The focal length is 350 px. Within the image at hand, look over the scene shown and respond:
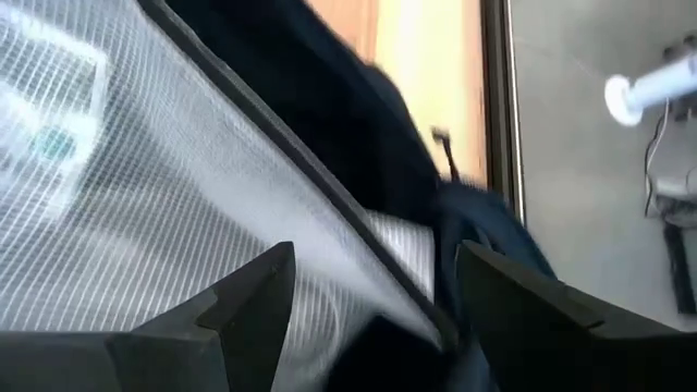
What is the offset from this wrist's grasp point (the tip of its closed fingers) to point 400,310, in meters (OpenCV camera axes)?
(0.014, 0.032, 0.048)

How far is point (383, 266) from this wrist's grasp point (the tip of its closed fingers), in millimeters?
40

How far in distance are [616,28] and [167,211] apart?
9.834ft

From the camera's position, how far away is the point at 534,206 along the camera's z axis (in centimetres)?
170.4

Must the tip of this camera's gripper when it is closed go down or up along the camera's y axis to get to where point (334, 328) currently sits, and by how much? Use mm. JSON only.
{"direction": "down", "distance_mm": 47}

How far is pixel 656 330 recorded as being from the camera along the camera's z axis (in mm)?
59

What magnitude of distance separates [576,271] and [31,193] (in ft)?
6.647

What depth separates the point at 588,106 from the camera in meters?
2.011

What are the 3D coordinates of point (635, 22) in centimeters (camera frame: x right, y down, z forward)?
(194.7, -117.5, 235.7)

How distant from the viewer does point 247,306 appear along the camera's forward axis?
66 mm

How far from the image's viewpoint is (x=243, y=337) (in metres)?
0.064

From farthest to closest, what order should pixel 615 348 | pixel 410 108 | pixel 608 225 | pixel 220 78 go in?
pixel 608 225, pixel 410 108, pixel 220 78, pixel 615 348

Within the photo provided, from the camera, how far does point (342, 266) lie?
0.523 ft

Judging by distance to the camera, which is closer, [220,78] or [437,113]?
[220,78]

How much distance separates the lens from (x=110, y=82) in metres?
0.159

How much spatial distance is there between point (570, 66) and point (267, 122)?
2.423 meters

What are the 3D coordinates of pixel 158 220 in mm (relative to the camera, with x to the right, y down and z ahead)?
(-91, 11, 172)

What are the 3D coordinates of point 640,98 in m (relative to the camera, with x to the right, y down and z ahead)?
(1.686, -0.563, 2.002)

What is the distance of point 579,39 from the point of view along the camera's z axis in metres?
2.117

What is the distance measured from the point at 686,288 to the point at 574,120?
1.087 m

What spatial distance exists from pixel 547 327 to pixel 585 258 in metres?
2.050

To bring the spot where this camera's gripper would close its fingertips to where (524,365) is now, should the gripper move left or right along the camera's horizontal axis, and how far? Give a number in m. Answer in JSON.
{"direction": "right", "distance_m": 0.026}

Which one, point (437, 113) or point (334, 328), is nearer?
point (334, 328)

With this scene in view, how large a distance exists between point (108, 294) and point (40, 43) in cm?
11.3

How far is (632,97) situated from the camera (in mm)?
2037

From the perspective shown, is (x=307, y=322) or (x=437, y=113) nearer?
(x=307, y=322)

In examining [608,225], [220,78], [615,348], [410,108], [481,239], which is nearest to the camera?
[615,348]
